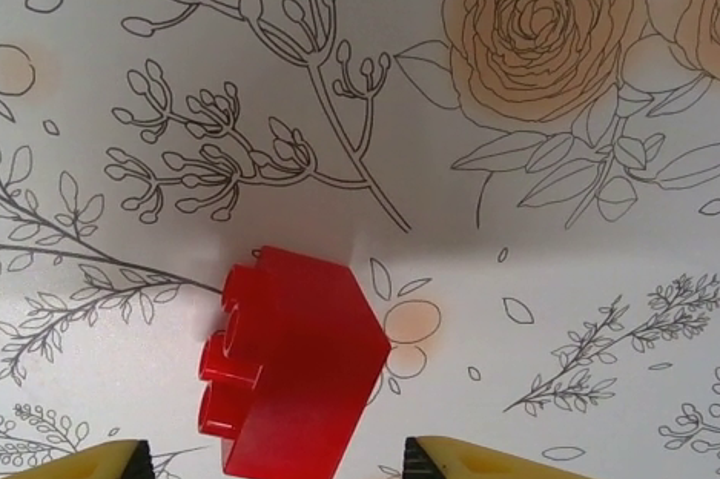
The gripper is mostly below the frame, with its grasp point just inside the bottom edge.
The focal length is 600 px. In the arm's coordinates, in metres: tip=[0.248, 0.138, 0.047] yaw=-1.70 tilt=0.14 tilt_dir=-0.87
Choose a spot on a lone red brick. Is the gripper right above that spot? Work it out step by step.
Lone red brick: at (292, 369)
Going straight down, the gripper lands at: (276, 441)
Error right in the image ≈ 0.002 m
Error up in the image ≈ 0.014 m
Image right, in the arm's axes = (cos(yaw), sin(yaw)) = (cos(-1.70), sin(-1.70)) = (-0.129, -0.992)
Image up, in the arm's axes = (-sin(yaw), cos(yaw)) = (0.992, -0.129)
Move = error right · image right + error up · image up = 0.002 · (-0.129, -0.992) + 0.014 · (0.992, -0.129) = (0.014, -0.004) m
Goal = tip + move = (0.248, 0.138) + (0.014, -0.004) = (0.262, 0.134) m
Length of the move = √(0.014² + (-0.004)²) = 0.015 m
Lined up (within 0.02 m)? 0.015 < 0.02, so yes
